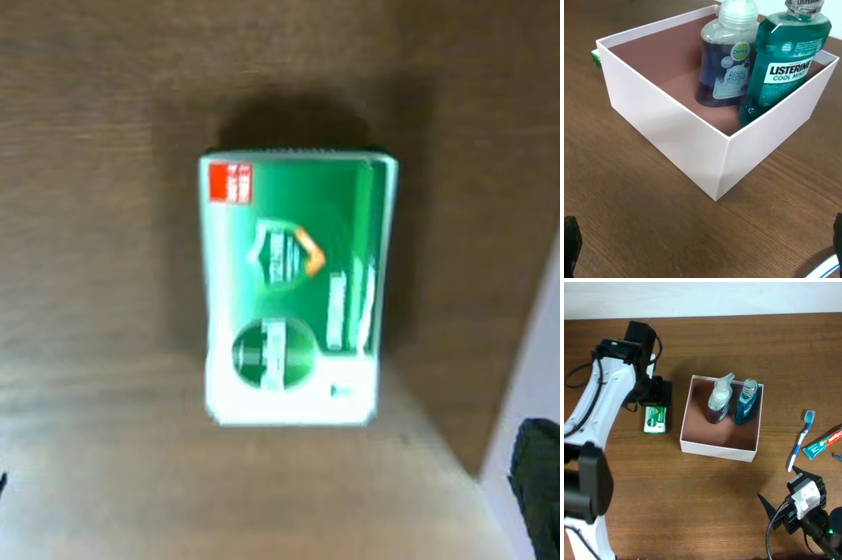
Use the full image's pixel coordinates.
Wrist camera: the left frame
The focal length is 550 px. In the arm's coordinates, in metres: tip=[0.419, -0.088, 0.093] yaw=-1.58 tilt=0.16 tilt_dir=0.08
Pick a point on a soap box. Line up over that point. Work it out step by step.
Soap box: pixel (293, 285)
Going straight down, the gripper lands at: (262, 299)
Error right in the image ≈ 0.009 m
Error up in the image ≈ 0.005 m
Image right, in the arm's axes = (cos(yaw), sin(yaw)) = (cos(-1.58), sin(-1.58)) = (-0.009, -1.000)
Image up, in the arm's axes = (-sin(yaw), cos(yaw)) = (1.000, -0.009)
Move = error right · image right + error up · image up = 0.009 · (-0.009, -1.000) + 0.005 · (1.000, -0.009) = (0.005, -0.009) m
Goal = tip + move = (0.419, -0.088) + (0.005, -0.009) = (0.424, -0.097) m
Distance to move = √(0.005² + (-0.009)²) = 0.010 m
Lined up before the move (within 0.02 m)? 0.010 < 0.02, so yes
